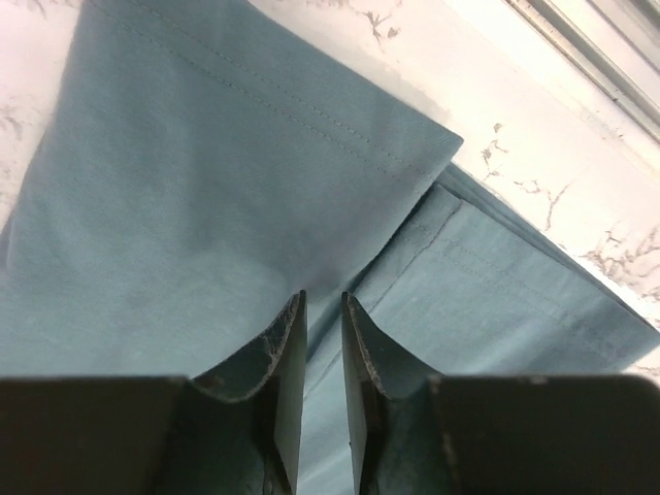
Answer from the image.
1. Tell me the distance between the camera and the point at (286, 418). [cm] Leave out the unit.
7.4
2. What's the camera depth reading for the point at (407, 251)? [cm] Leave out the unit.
16.5
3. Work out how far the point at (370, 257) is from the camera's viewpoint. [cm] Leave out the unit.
16.4
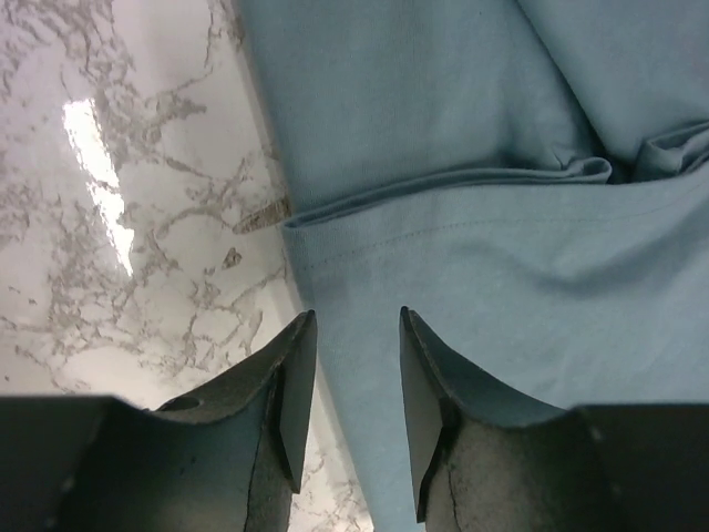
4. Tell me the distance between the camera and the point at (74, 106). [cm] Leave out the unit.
12.1
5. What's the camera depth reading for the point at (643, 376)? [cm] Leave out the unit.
25.6
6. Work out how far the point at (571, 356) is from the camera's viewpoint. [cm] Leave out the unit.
22.2
